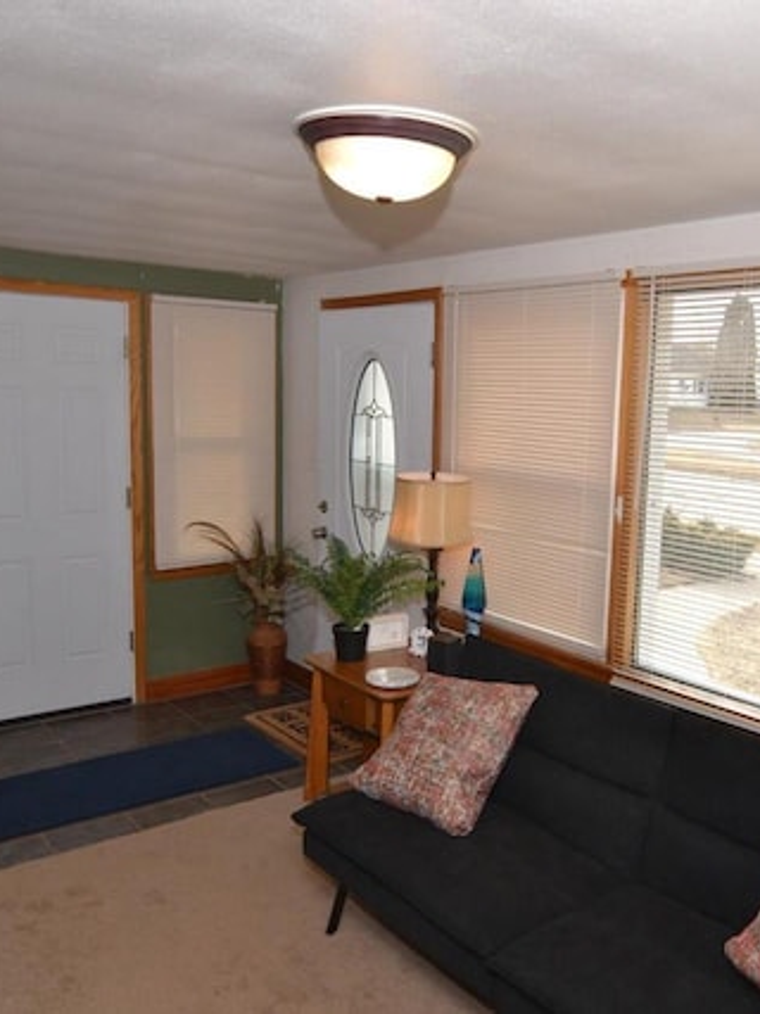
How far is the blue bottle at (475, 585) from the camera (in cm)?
377.0
